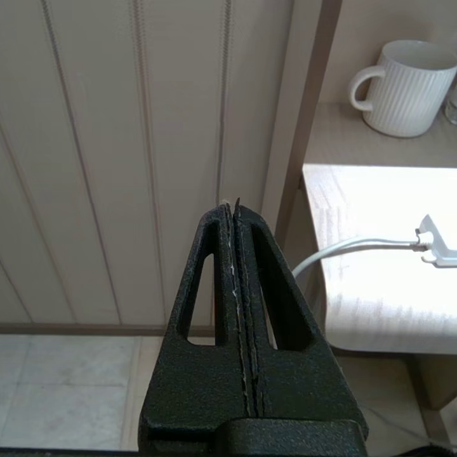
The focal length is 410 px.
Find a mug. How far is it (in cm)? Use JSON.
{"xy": [412, 73], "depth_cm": 47.4}
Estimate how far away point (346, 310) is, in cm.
37.5
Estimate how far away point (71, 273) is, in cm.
94.1
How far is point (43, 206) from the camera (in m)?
0.791
